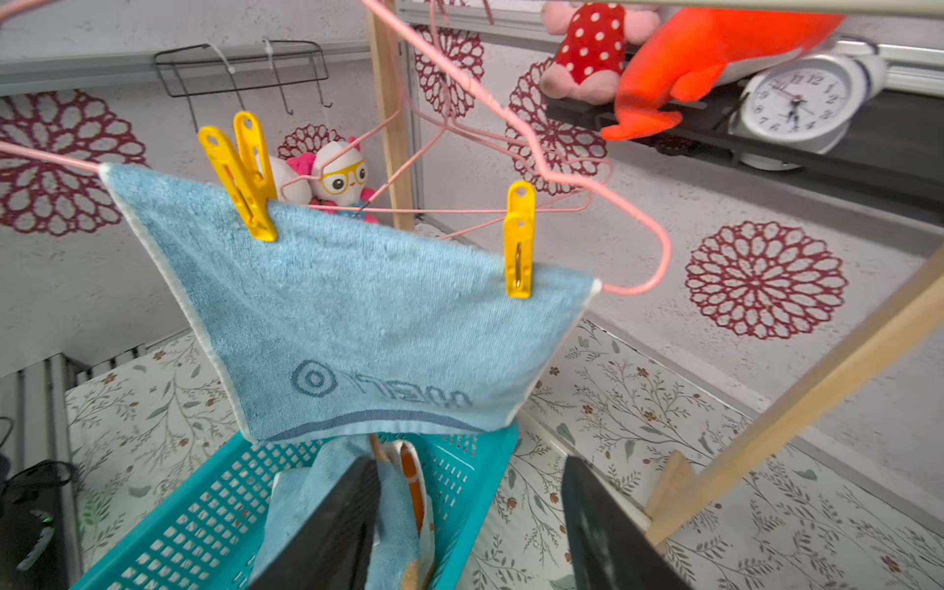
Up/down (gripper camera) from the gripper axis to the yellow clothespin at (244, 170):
up
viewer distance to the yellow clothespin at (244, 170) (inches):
6.2
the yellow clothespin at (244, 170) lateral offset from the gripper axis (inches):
left by 4.3
